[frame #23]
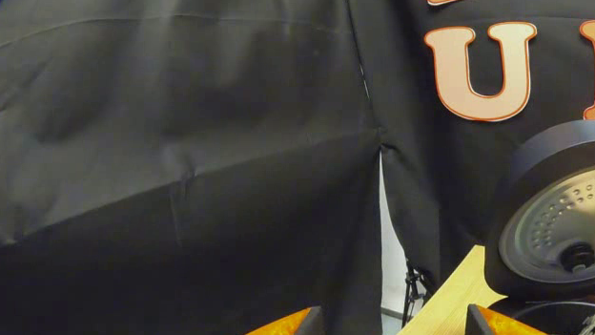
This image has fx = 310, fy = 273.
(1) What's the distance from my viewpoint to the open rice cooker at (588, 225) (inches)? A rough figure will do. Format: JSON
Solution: {"answer_in": 8}
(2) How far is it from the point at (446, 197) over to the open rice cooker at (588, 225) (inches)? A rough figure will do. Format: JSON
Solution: {"answer_in": 33}
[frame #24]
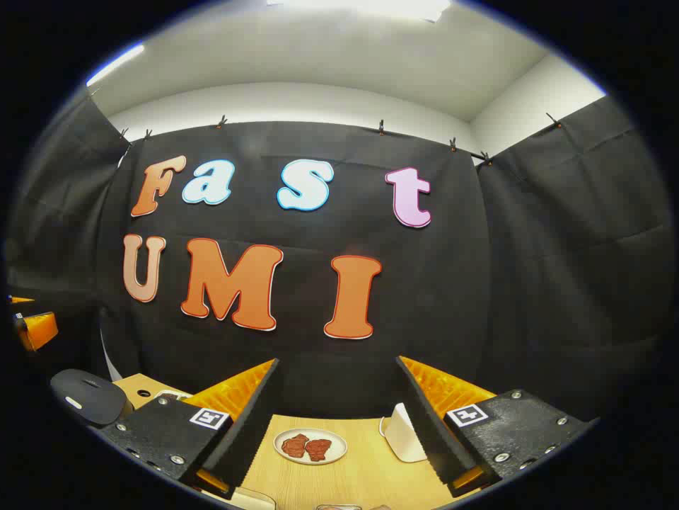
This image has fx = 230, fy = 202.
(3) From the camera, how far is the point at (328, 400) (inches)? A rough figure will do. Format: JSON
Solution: {"answer_in": 27}
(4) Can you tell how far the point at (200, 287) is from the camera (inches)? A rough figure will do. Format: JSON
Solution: {"answer_in": 28}
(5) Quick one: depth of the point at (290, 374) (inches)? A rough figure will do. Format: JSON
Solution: {"answer_in": 28}
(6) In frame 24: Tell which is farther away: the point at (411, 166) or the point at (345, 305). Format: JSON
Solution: {"answer": "point at (411, 166)"}
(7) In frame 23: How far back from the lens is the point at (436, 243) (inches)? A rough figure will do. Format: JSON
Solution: {"answer_in": 43}
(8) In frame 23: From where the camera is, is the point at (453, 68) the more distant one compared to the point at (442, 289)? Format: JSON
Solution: {"answer": true}
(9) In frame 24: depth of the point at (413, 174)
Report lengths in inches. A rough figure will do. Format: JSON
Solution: {"answer_in": 35}
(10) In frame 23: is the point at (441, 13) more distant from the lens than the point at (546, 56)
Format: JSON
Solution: {"answer": true}
